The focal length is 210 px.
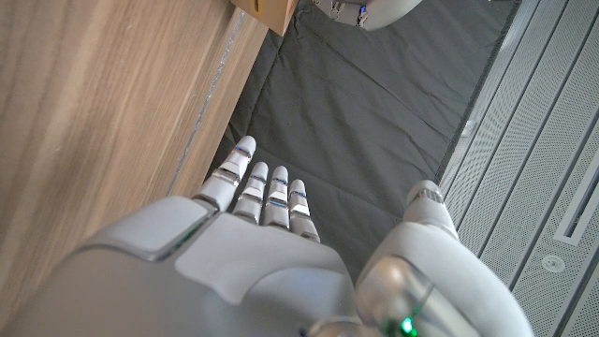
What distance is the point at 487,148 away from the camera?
1585 millimetres

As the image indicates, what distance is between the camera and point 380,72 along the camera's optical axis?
30.44 inches

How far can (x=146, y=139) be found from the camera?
0.813 ft

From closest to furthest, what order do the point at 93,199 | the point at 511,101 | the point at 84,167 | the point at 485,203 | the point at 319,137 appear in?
1. the point at 84,167
2. the point at 93,199
3. the point at 319,137
4. the point at 485,203
5. the point at 511,101

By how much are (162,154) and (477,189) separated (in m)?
1.914

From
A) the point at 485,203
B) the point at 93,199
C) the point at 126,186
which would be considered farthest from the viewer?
the point at 485,203

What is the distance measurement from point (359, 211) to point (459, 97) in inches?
24.08

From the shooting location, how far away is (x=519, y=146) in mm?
1386

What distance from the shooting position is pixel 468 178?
63.69 inches

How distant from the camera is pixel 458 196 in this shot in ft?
5.333

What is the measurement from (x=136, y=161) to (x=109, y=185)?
39mm

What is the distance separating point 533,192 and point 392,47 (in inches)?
48.15

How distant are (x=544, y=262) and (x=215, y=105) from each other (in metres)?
1.625

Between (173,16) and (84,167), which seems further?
(173,16)

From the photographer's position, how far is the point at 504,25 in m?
0.878

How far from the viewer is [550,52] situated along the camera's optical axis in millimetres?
1459

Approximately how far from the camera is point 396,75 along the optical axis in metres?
0.791

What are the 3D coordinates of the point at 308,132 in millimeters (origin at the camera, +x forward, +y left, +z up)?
(735, -19, 142)

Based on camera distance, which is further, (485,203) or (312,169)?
(485,203)

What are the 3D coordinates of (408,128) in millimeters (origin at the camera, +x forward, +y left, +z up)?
(827, -419, 173)

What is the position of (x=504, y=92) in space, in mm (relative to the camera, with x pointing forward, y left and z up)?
(1653, -1597, 615)

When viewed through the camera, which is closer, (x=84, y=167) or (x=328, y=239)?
(x=84, y=167)

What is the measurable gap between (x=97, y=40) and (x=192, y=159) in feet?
1.063
